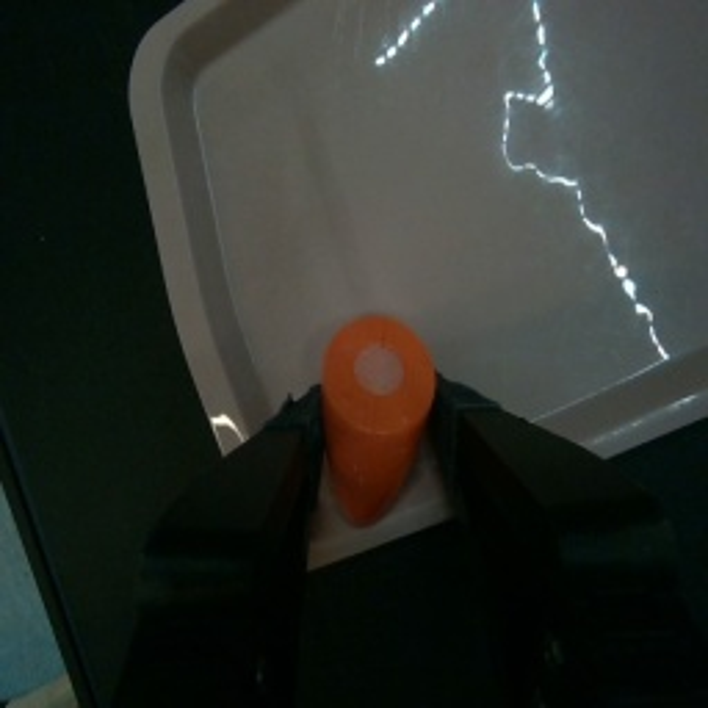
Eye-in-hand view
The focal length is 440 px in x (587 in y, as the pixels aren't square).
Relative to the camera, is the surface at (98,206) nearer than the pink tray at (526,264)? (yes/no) No
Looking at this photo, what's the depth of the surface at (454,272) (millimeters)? 151mm
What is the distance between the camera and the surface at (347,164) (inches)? 6.1in
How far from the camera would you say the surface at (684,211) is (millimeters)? 138mm
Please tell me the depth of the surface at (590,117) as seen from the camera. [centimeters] 14.2cm
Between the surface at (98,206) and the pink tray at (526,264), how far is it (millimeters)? 171mm
